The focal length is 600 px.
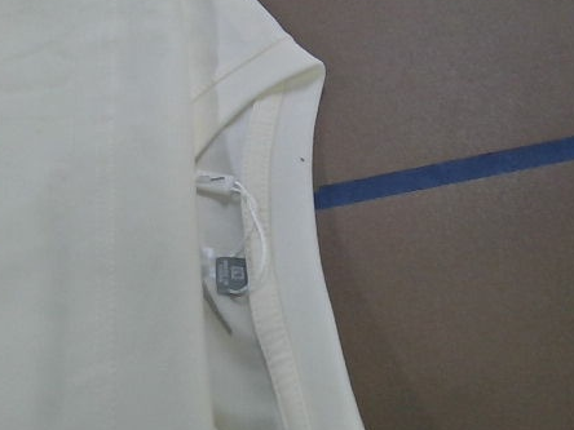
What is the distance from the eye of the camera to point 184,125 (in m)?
0.24

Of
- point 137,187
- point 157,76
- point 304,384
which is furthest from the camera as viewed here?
point 157,76

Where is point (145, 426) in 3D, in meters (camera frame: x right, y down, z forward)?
(-0.047, 0.071, 0.198)

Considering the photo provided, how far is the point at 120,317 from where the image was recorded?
0.22 meters

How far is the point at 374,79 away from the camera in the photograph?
10.10 inches

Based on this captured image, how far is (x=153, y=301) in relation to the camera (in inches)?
8.48

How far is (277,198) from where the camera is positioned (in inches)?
8.93

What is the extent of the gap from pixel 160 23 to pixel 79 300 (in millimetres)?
125

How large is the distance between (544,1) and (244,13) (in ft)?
0.43

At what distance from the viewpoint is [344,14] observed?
0.902ft

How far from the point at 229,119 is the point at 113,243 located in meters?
0.07

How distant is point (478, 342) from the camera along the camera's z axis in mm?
200

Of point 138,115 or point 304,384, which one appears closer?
point 304,384

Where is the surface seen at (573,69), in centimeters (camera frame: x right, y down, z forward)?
(11.7, -6.0, 24.3)

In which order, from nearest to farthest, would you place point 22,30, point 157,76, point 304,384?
point 304,384, point 157,76, point 22,30

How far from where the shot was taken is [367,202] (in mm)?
230

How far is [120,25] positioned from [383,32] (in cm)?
11.7

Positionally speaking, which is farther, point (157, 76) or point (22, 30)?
point (22, 30)

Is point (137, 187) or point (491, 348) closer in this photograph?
point (491, 348)

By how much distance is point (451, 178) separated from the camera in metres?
0.23

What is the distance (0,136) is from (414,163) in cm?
17.7

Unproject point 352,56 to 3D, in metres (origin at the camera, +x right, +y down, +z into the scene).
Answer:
(0.029, -0.069, 0.264)

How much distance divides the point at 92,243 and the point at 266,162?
0.07 metres
